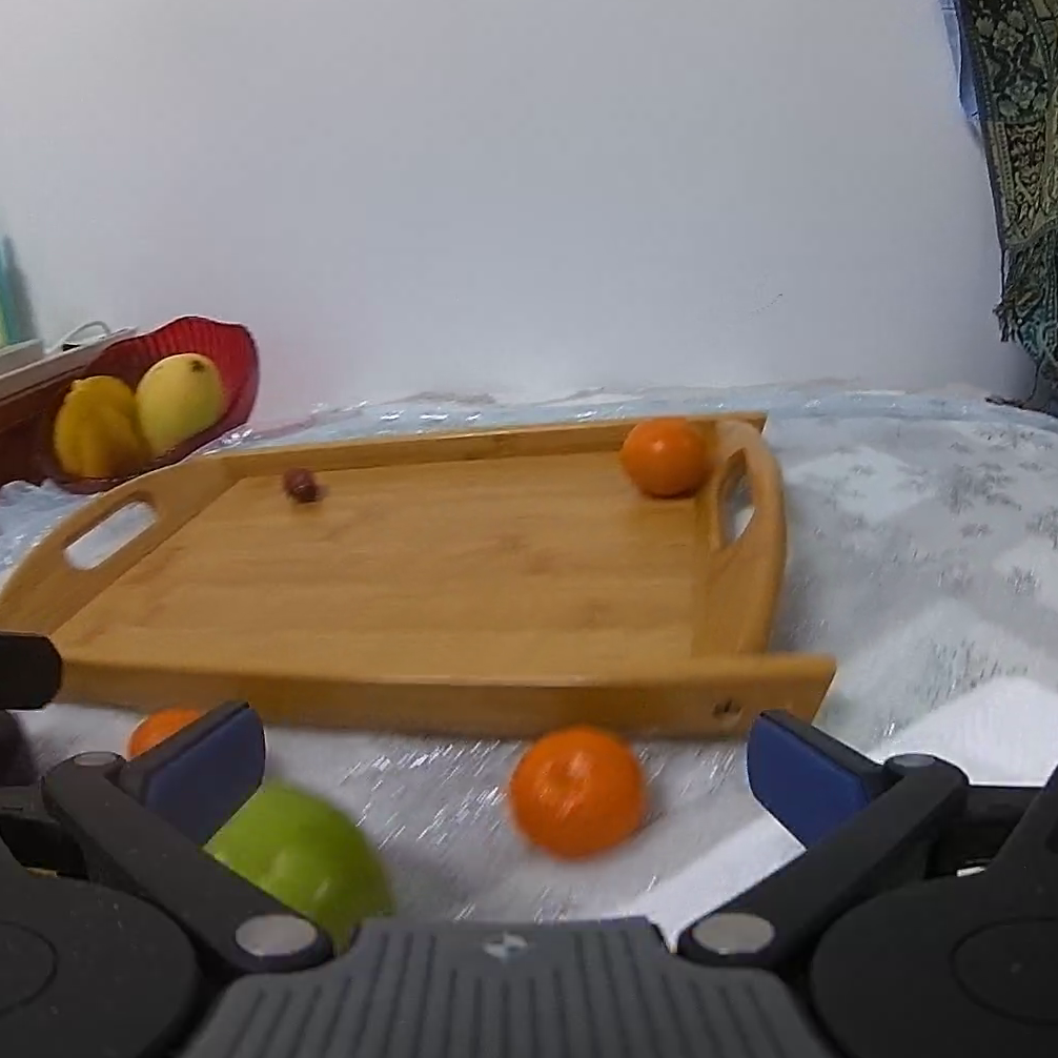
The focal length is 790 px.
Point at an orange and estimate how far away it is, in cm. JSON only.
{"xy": [578, 788], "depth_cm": 19.1}
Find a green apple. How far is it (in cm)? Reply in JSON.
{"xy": [292, 845], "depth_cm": 16.1}
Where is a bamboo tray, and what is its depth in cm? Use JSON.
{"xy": [491, 584], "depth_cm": 32.6}
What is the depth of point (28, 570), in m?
0.35
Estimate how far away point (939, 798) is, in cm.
7.7
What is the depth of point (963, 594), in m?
0.27
